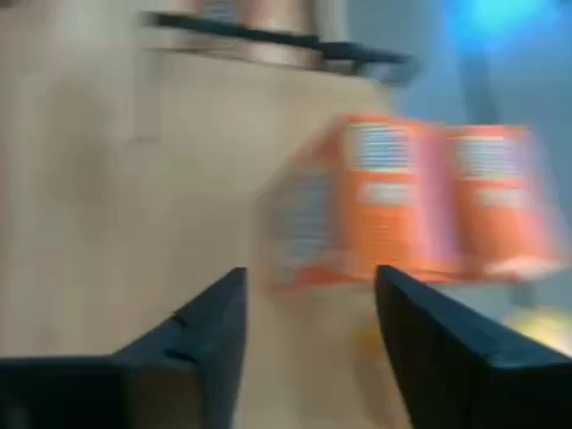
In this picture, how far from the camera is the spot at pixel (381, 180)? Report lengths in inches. 6.4 inches
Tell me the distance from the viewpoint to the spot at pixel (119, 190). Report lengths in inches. 14.9 inches
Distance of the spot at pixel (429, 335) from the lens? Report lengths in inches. 3.0 inches
